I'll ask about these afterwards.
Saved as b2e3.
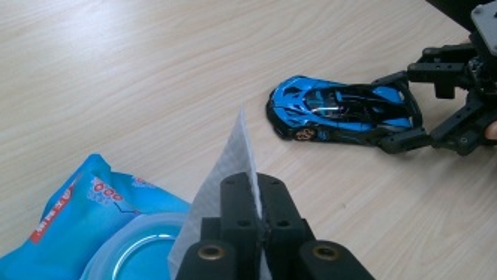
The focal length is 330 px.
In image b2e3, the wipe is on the left.
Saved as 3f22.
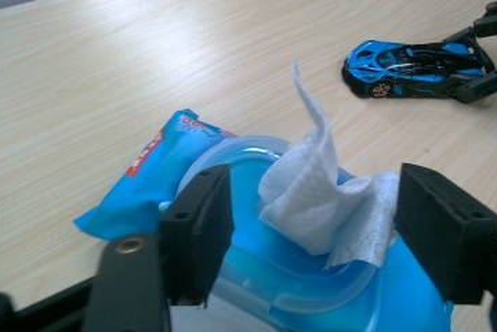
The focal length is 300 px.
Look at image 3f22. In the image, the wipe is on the right.
